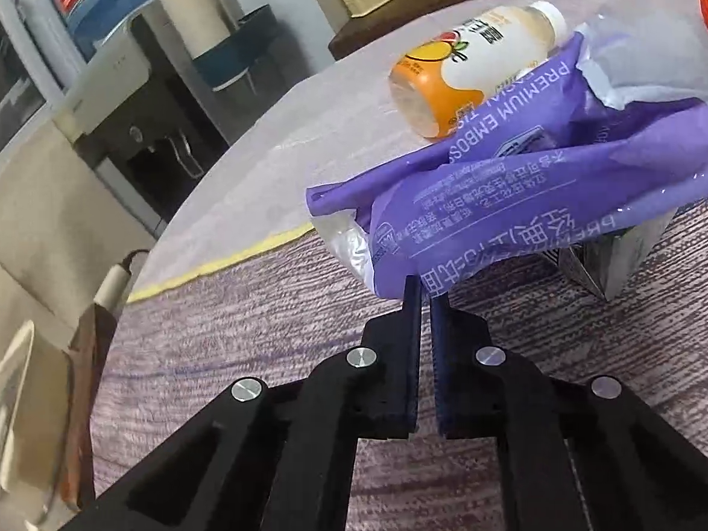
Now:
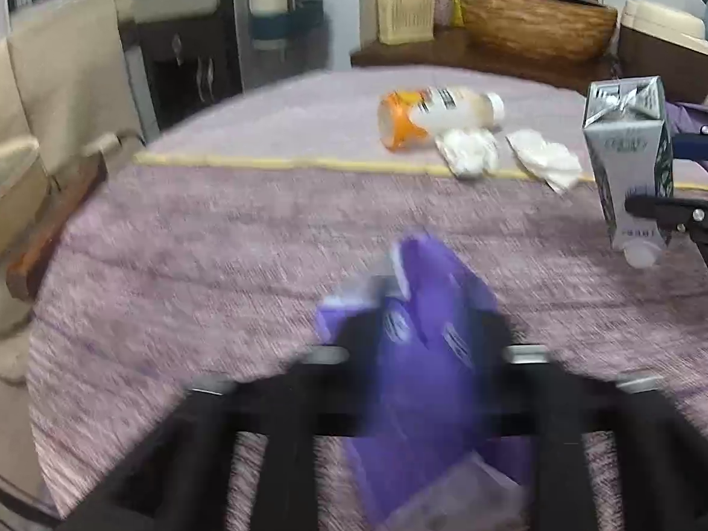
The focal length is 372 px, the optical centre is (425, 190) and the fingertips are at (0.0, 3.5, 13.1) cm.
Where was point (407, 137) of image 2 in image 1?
[457, 111]
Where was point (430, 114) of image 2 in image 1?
[473, 62]
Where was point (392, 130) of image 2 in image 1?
[429, 110]
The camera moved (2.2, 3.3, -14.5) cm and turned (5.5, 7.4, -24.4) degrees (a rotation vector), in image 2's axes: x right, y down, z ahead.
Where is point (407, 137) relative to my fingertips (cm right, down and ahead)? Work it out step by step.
Same point in image 1: (457, 111)
Lens distortion: small
With the camera's turn undone = (457, 111) rotated by (-5.5, -7.4, 24.4) degrees = (432, 157)
Shift in x = 432 − 407 = 25 px
Pixels from centre = 432 − 425 = 7 px
Depth = (focal length × move right − pixels from centre × move ahead) ÷ shift = (372 × 2.2 − 7 × (-14.5)) ÷ 25 = (818.4 − (-101.5)) ÷ 25 = 919.9 ÷ 25 = 36.8 cm
Right of the camera = (x − centre x) × depth ÷ focal length = (407 − 425) × 36.8 ÷ 372 = -1.8 cm
Down from the camera = (y − centre y) × depth ÷ focal length = (137 − 190) × 36.8 ÷ 372 = -5.2 cm
Offset = (right, down, depth) − fingertips = (-1.8, -5.2, 36.8) − (0.0, 3.5, 13.1) = (-1.8, -8.7, 23.7) cm
Would closing now pinch that exact spot? no
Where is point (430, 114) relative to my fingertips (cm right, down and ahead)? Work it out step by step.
Same point in image 1: (473, 62)
Lens distortion: too large to triangulate
Estimated depth ≈ 37.0 cm
Right of the camera = (x − centre x) × depth ÷ focal length = (430 − 425) × 37.0 ÷ 372 = 0.5 cm
Down from the camera = (y − centre y) × depth ÷ focal length = (114 − 190) × 37.0 ÷ 372 = -7.6 cm
Offset = (right, down, depth) − fingertips = (0.5, -7.6, 37.0) − (0.0, 3.5, 13.1) = (0.5, -11.1, 23.9) cm
Would closing now pinch that exact spot? no
